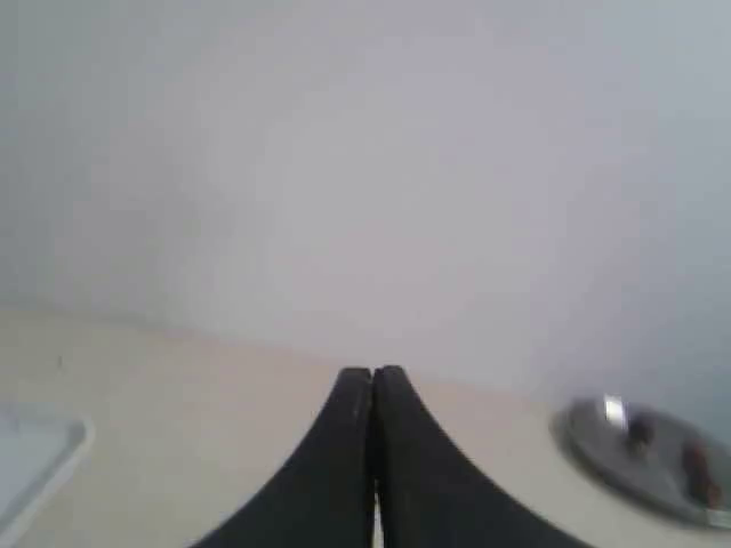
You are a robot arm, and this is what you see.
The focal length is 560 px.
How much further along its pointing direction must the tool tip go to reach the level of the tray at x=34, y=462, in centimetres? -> 25.7 cm
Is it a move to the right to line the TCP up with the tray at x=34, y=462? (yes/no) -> no
